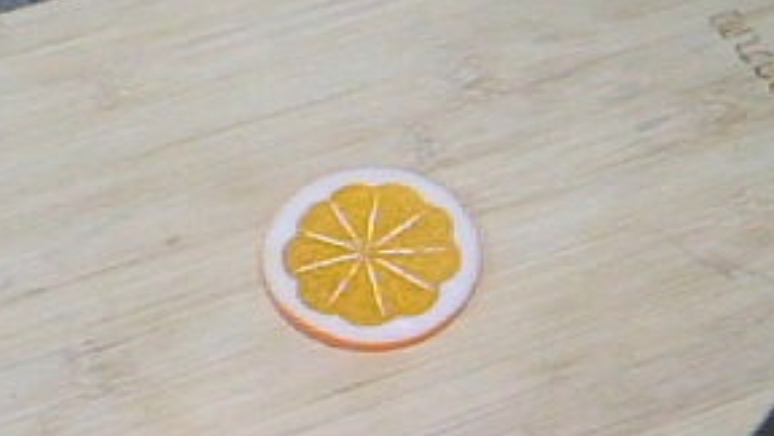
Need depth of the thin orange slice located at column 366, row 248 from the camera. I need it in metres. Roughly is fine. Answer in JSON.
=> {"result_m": 0.35}
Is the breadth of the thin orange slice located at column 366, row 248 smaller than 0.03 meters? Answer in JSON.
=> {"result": false}
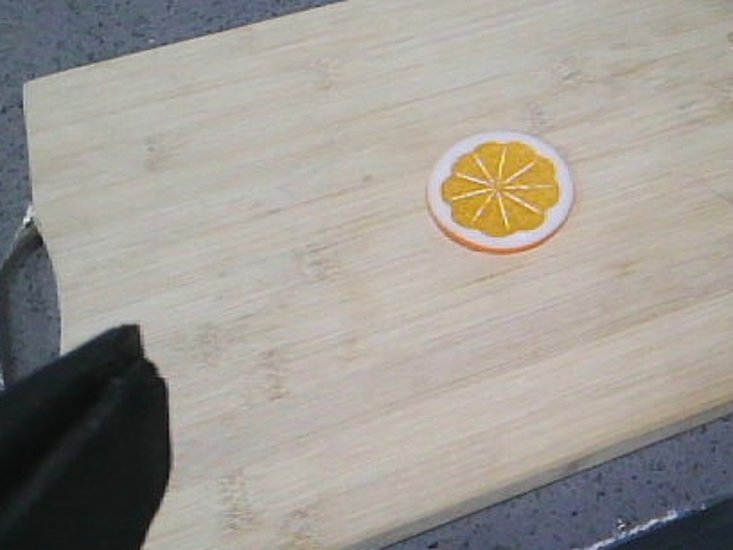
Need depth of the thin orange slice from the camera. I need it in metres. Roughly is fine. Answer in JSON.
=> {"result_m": 0.34}
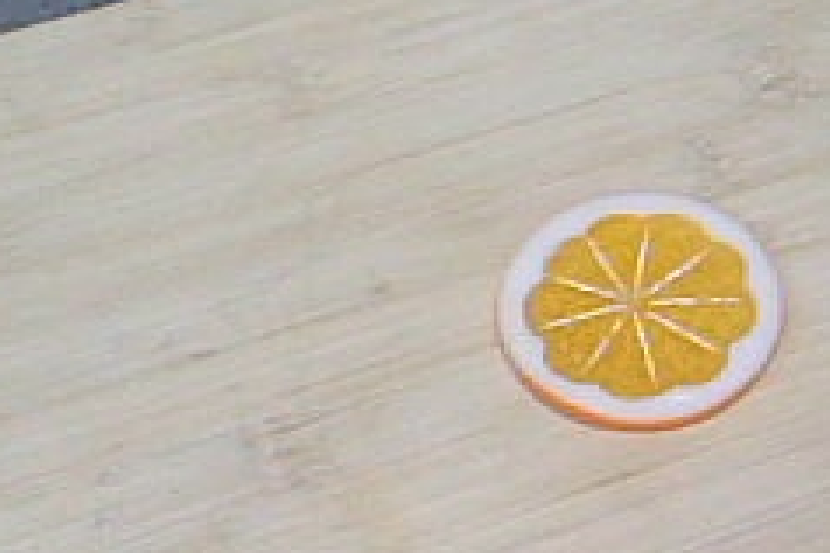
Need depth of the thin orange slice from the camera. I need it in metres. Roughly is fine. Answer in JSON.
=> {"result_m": 0.34}
